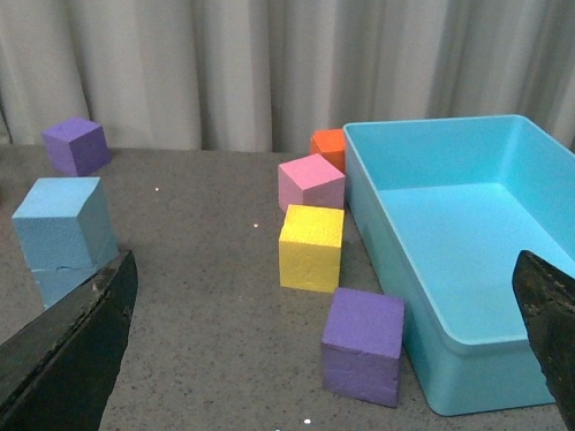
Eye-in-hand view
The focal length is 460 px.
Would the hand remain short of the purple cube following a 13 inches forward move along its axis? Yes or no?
no
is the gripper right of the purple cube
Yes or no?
no
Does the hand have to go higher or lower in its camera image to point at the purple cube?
down
